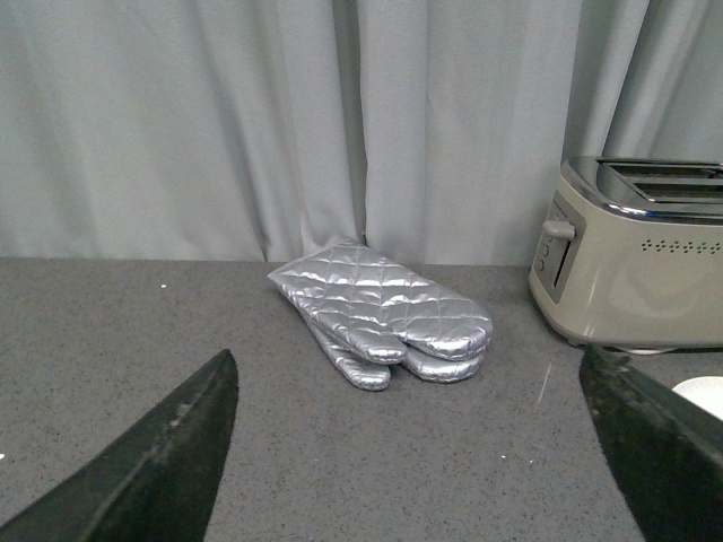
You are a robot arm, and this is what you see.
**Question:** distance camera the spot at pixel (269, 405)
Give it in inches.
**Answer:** 17.8 inches, roughly.

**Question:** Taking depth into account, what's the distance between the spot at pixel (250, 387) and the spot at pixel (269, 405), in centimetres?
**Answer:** roughly 3.4 centimetres

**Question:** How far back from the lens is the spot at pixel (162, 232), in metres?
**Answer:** About 0.666 metres from the camera.

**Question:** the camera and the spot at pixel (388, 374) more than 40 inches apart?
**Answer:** No.

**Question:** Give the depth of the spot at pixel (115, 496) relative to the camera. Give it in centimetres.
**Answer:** The spot at pixel (115, 496) sits about 6.0 centimetres away.

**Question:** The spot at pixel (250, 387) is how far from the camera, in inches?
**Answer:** 18.6 inches or so.

